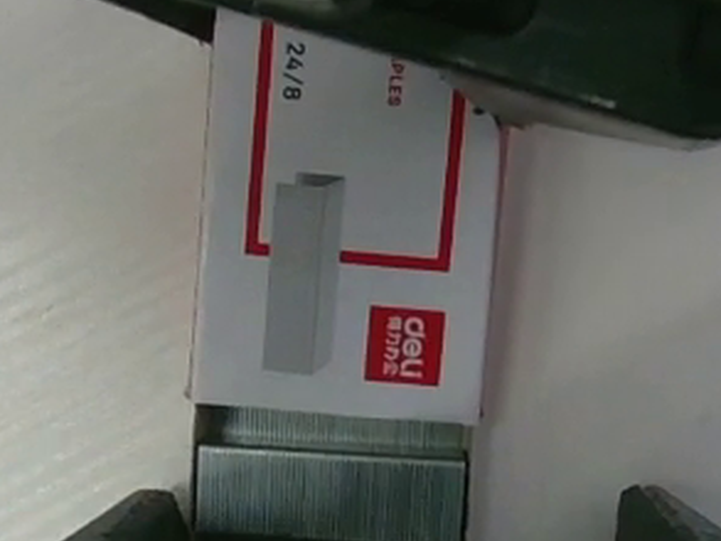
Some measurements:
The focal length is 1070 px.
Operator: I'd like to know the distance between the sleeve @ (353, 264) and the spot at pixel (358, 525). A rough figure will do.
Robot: Around 0.04 m.
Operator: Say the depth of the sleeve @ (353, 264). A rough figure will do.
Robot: The depth is 0.14 m.
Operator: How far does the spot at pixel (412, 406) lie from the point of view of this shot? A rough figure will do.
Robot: It's roughly 0.14 m from the lens.
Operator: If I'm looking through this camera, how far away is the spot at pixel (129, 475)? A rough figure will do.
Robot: Estimated at 0.15 m.
